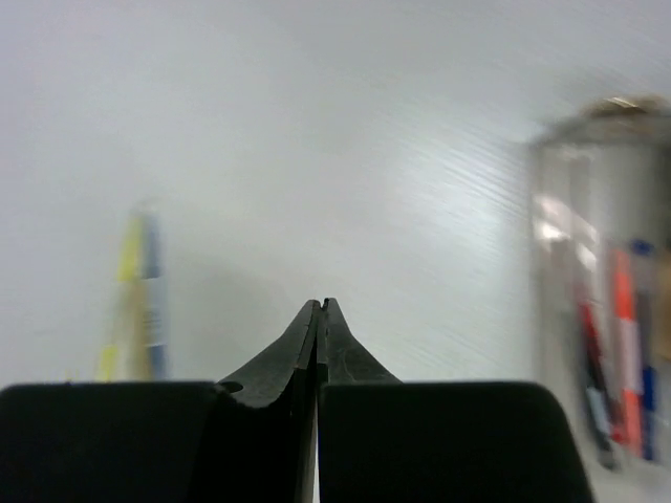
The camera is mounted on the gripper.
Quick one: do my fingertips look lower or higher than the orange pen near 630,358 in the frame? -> higher
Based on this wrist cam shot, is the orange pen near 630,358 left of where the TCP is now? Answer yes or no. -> no
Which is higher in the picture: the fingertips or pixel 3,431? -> the fingertips
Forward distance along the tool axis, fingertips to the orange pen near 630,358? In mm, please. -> around 37 mm
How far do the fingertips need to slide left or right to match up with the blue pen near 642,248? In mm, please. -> right 201 mm
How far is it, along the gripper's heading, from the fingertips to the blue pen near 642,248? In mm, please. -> around 89 mm
